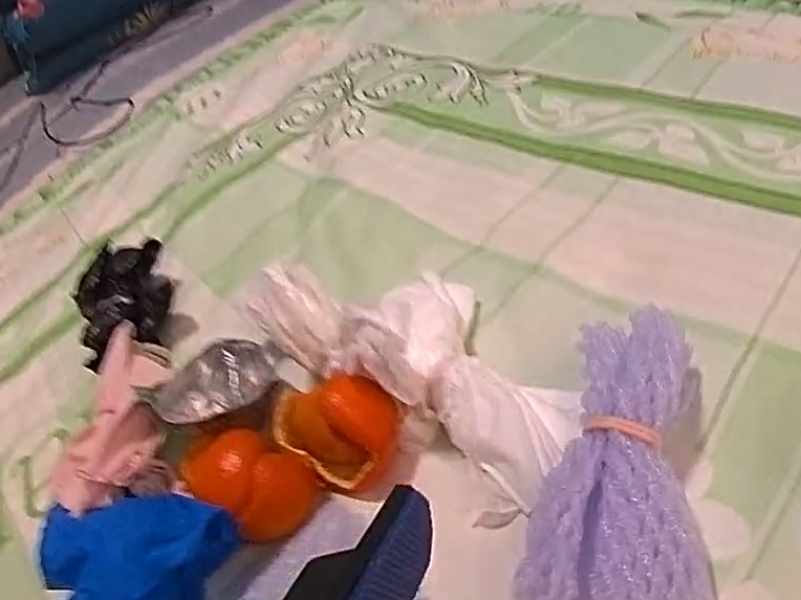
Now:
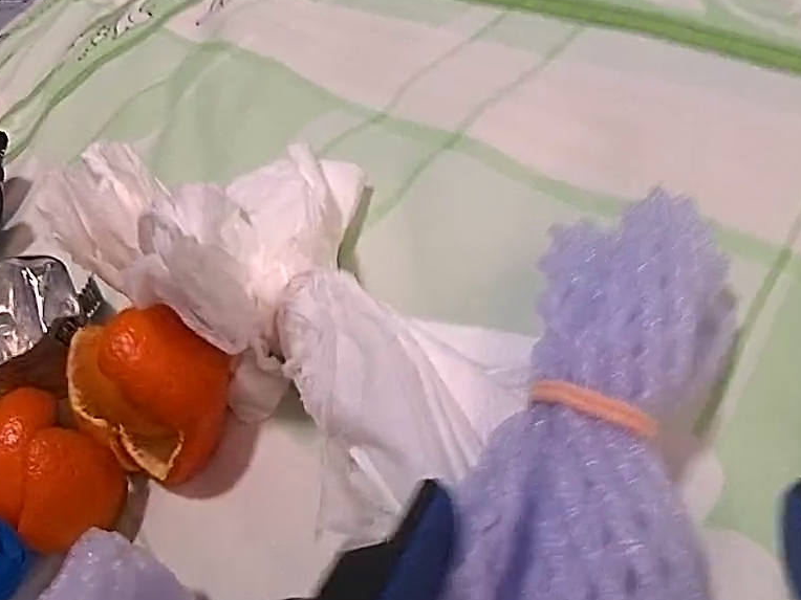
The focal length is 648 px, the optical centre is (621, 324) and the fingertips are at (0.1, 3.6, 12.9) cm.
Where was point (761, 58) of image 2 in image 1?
[747, 198]
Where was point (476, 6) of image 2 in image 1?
[539, 159]
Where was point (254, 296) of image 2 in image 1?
[419, 372]
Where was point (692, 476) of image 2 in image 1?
[694, 472]
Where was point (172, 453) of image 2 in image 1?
[361, 470]
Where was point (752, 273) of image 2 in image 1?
[732, 353]
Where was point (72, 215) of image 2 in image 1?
[272, 314]
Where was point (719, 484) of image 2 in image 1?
[710, 475]
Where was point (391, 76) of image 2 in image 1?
[482, 217]
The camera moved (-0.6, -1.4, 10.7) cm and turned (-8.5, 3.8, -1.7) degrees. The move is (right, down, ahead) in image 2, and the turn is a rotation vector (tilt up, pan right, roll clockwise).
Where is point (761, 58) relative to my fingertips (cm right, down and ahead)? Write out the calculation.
Same point in image 1: (747, 198)
Lens distortion: too large to triangulate
Depth ~ 24.3 cm
Right of the camera ~ 5.7 cm
Down from the camera ~ -10.9 cm
From the fingertips = (right, down, depth) - fingertips = (5.7, -10.9, 24.3) - (0.1, 3.6, 12.9) = (5.6, -14.5, 11.4) cm
If I closed now, would that point be between the fingertips? no
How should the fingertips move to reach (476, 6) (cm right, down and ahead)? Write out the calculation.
Same point in image 1: (539, 159)
Lens distortion: too large to triangulate
Depth ~ 29.0 cm
Right of the camera ~ -7.3 cm
Down from the camera ~ -15.9 cm
From the fingertips = (right, down, depth) - fingertips = (-7.3, -15.9, 29.0) - (0.1, 3.6, 12.9) = (-7.4, -19.5, 16.1) cm
If I closed now, would that point be between the fingertips? no
